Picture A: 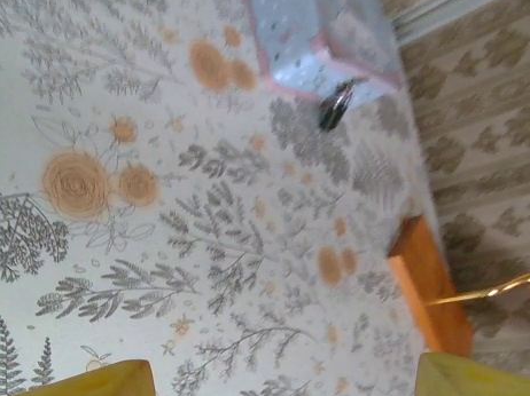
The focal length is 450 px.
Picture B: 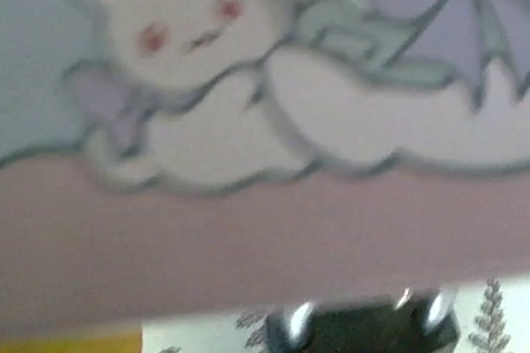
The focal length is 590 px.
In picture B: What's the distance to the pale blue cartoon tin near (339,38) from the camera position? approximately 0.050 m
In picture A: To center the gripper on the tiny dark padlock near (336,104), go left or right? right
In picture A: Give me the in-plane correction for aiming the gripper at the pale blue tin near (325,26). right 0.041 m and up 0.050 m
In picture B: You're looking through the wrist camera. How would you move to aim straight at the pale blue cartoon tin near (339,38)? left 0.001 m and up 0.055 m
